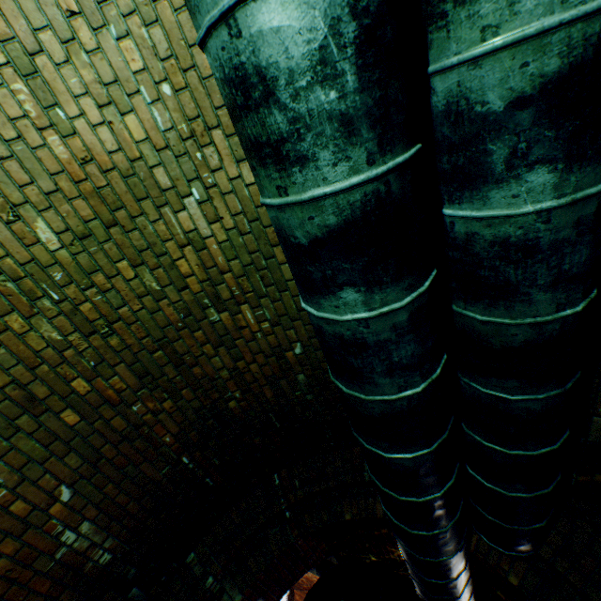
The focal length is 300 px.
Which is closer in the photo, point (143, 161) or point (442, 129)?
point (442, 129)

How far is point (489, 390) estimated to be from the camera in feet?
5.27

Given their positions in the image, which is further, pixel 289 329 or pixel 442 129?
pixel 289 329

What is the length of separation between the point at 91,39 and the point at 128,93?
0.91 feet

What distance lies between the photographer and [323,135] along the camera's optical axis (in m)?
0.86

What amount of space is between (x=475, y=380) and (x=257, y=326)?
172 cm

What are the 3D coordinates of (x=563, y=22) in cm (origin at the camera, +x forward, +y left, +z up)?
(77, -68, 72)

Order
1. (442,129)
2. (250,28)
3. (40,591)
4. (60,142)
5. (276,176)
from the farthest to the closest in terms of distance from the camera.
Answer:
(40,591)
(60,142)
(442,129)
(276,176)
(250,28)

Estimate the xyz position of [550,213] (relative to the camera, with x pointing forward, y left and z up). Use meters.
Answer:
(1.04, -0.86, 0.30)

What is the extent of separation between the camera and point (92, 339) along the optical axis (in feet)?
7.46

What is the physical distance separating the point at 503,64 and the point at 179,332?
8.28 feet

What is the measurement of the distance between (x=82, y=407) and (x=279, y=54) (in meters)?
2.69

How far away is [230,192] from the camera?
2105 millimetres

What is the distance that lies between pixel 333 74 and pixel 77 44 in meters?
1.78

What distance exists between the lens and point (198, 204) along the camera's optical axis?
214cm

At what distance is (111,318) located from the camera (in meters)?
2.30

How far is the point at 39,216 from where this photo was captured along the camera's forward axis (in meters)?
1.92

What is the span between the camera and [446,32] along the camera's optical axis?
0.92 m

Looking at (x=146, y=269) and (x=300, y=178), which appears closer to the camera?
(x=300, y=178)

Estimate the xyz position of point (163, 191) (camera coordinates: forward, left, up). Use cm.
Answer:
(207, 94, 75)

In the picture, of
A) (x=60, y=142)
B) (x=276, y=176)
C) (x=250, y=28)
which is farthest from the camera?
(x=60, y=142)

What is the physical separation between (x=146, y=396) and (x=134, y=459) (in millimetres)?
601

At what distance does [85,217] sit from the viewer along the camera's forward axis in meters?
2.02
